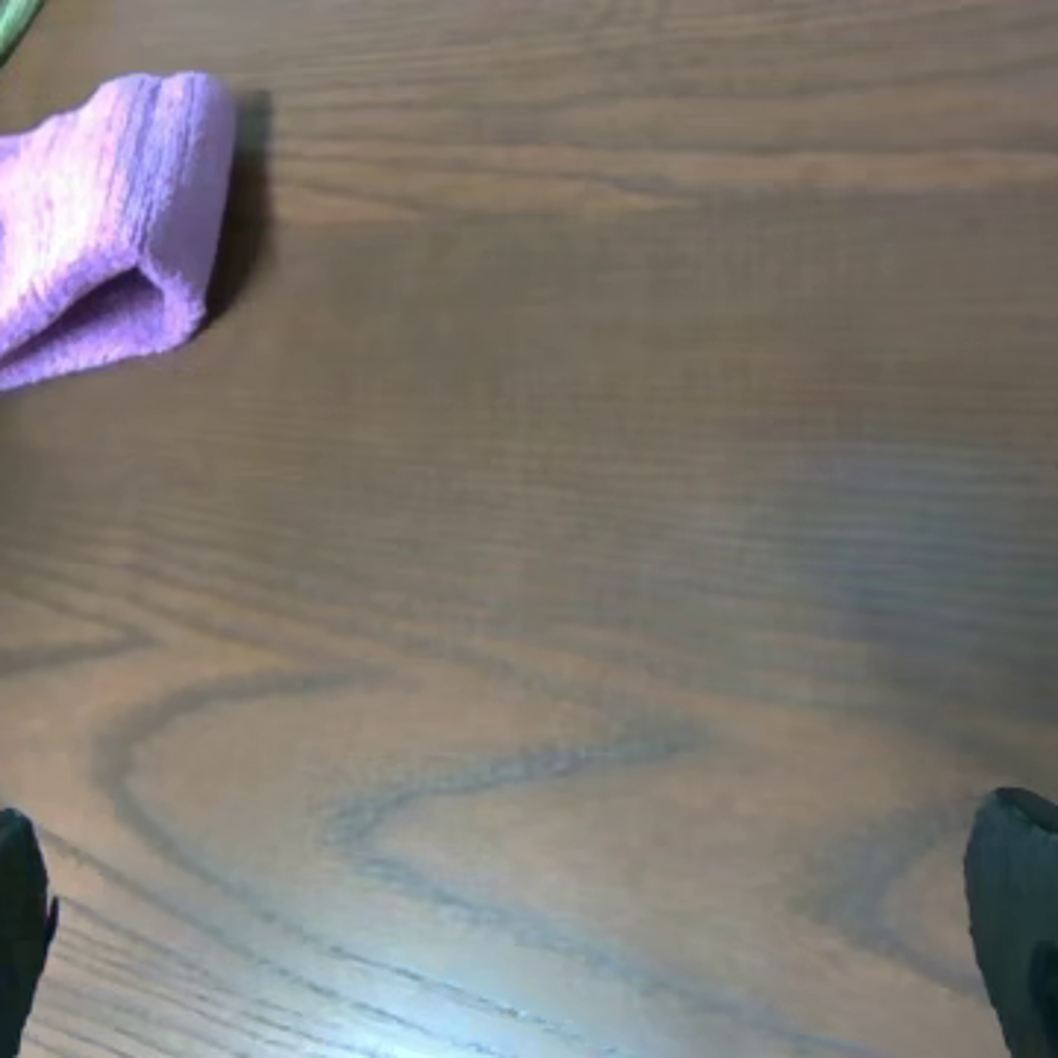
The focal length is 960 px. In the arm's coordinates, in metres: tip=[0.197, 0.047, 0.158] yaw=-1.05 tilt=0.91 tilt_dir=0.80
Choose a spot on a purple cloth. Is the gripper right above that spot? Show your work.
Purple cloth: at (69, 245)
Going straight down, the gripper lands at: (714, 929)
Gap right in the image ≈ -0.212 m
Gap up in the image ≈ 0.239 m
Image right, in the arm's axes = (cos(yaw), sin(yaw)) = (cos(-1.05), sin(-1.05)) = (0.498, -0.867)
Image up, in the arm's axes = (-sin(yaw), cos(yaw)) = (0.867, 0.498)
Move = gap right · image right + gap up · image up = -0.212 · (0.498, -0.867) + 0.239 · (0.867, 0.498) = (0.102, 0.303) m
New position = tip + move = (0.197, 0.047) + (0.102, 0.303) = (0.299, 0.350) m
Distance to move = √(0.102² + 0.303²) = 0.320 m
Lined up (within 0.02 m)? 0.320 ≥ 0.02, so no
